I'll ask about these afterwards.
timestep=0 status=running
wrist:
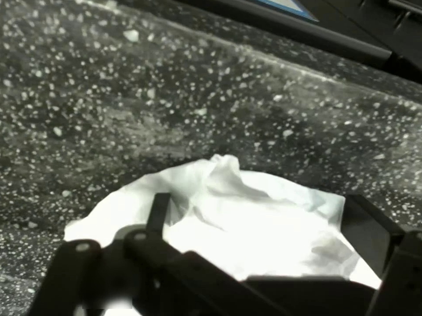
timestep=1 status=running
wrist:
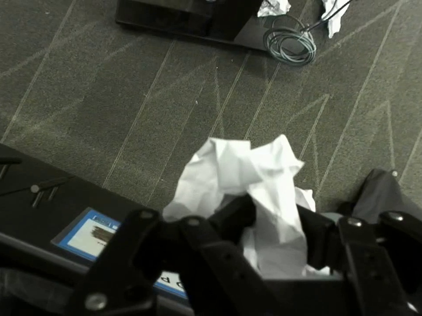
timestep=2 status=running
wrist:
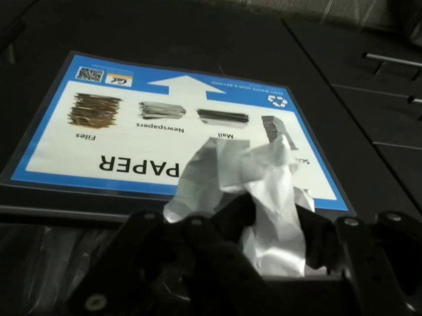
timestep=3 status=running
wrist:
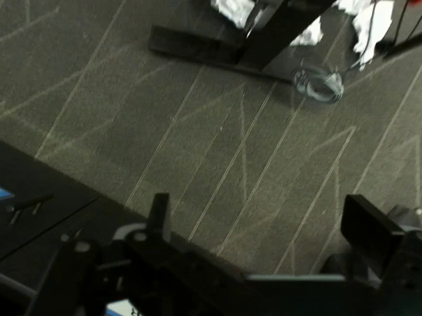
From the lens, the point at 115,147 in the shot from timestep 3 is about 39.2 in away.
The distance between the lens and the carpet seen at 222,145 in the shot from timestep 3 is 41.2 in.
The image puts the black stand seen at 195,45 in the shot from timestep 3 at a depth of 38.2 in.
